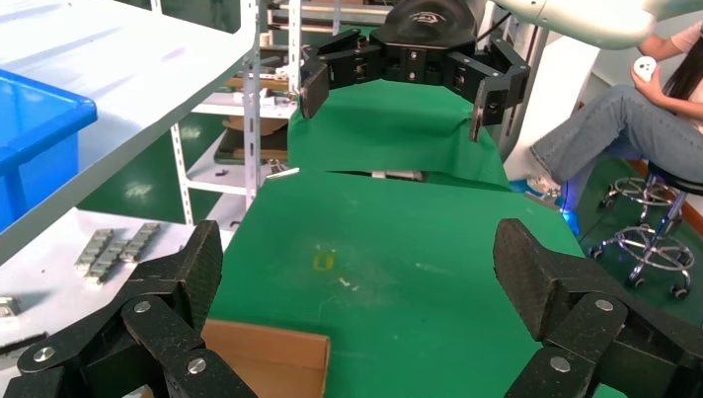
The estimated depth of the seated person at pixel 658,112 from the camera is 1744 mm.
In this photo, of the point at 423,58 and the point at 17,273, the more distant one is the point at 17,273.
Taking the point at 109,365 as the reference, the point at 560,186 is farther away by 1902 mm.
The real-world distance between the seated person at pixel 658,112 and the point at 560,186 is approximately 456 mm.
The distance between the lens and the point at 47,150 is 300 mm.
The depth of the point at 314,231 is 778 mm.
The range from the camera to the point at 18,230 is 283 mm.
